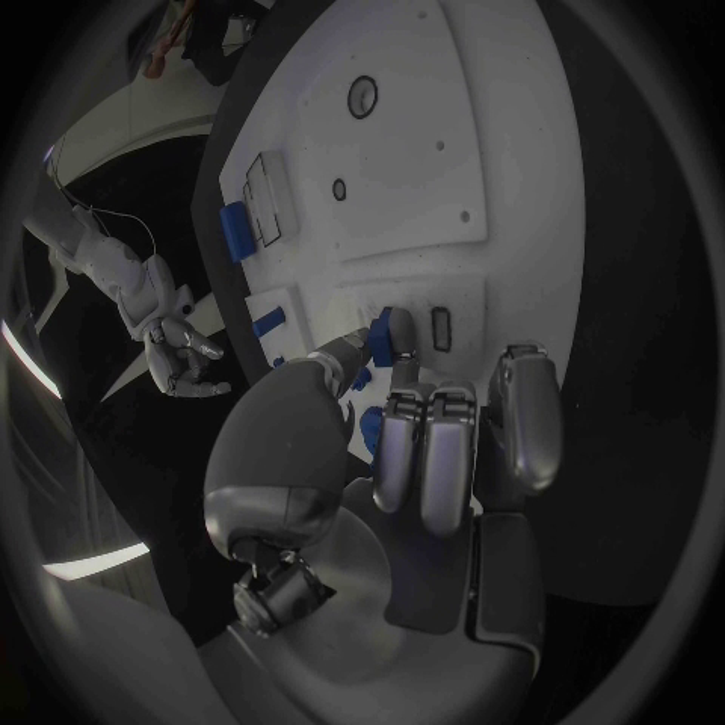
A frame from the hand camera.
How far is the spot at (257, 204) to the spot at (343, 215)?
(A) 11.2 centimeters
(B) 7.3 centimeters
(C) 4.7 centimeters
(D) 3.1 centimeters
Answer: (A)
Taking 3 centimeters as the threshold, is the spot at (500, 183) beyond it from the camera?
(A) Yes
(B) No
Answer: (A)
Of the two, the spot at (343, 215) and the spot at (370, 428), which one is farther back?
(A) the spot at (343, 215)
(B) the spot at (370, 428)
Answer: (B)
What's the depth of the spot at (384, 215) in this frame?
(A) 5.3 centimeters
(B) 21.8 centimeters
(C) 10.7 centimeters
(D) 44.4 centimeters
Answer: (C)
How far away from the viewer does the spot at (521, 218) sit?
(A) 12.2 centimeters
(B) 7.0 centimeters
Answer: (B)
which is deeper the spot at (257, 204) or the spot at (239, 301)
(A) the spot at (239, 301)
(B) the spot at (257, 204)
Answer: (A)
